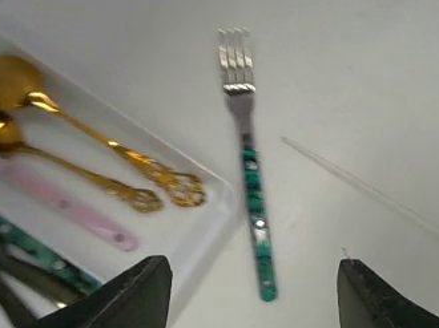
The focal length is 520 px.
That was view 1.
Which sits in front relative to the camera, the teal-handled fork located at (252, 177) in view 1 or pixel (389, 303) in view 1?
pixel (389, 303) in view 1

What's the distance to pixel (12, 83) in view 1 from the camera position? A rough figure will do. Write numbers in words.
sixteen inches

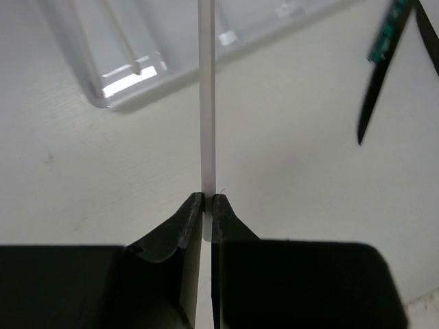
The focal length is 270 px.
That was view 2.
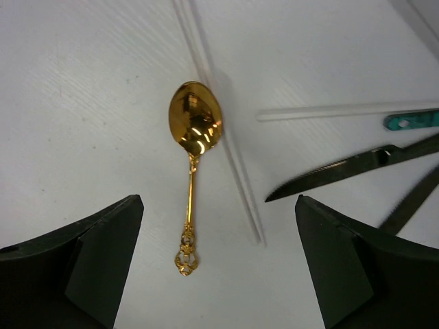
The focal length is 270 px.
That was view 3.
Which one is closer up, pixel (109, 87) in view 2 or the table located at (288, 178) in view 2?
pixel (109, 87) in view 2

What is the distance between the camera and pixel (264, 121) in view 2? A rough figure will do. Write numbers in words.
thirteen inches

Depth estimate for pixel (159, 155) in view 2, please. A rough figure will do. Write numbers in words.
thirteen inches

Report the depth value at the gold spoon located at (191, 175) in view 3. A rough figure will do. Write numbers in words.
ten inches

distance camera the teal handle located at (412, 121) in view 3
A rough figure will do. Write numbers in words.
nine inches

